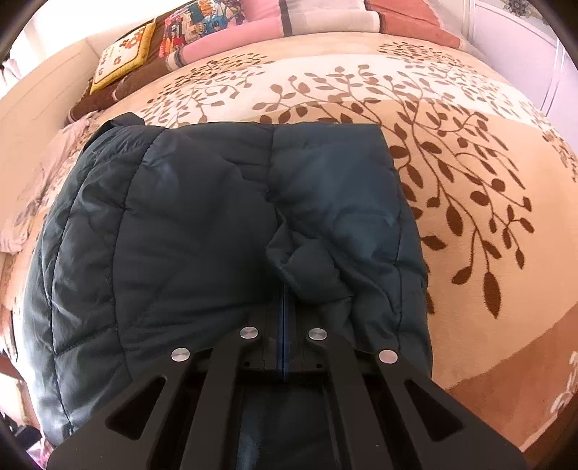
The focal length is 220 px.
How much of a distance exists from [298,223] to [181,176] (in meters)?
0.061

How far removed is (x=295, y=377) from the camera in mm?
63

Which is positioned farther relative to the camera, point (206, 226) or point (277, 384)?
point (206, 226)

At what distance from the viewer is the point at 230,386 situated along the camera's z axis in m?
0.051

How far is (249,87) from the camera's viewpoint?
0.318 m

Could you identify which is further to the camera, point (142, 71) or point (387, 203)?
point (142, 71)

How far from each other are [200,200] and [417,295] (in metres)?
0.110

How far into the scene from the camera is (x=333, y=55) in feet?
1.186

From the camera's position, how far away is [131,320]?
8.1cm

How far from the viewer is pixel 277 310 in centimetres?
8.8

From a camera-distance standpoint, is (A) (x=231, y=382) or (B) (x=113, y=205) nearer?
(A) (x=231, y=382)

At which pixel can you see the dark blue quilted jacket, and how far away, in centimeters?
(202, 231), 9.6 centimeters

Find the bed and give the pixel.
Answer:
(470,119)

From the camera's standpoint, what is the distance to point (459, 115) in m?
0.216

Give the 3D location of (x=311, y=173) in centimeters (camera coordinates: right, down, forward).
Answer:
(1.2, -3.1, 10.8)

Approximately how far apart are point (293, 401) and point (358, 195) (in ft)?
0.295

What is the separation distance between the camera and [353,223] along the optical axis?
0.096m

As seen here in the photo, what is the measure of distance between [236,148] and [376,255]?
3.76 inches

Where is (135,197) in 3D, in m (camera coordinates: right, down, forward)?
(-0.076, -0.019, 0.092)
